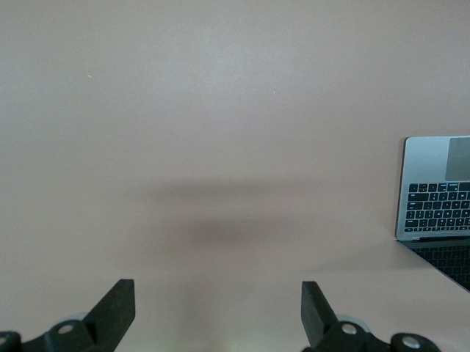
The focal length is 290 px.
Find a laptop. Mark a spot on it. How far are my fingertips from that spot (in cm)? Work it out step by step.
Where the fingertips would meet: pixel (219, 286), depth ≈ 16.4 cm
Laptop: pixel (433, 214), depth ≈ 56.4 cm
Ahead = object depth - fingertip depth = 56.4 - 16.4 = 40.0 cm
Right of the fingertips ≈ 40.3 cm
Down from the fingertips ≈ 0.8 cm
Straight-line distance = √(ahead² + right² + down²) = √(40.0² + 40.3² + 0.8²) = 56.8 cm
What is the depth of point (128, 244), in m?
0.564
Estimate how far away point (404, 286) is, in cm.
60.1
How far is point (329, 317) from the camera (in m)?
0.115
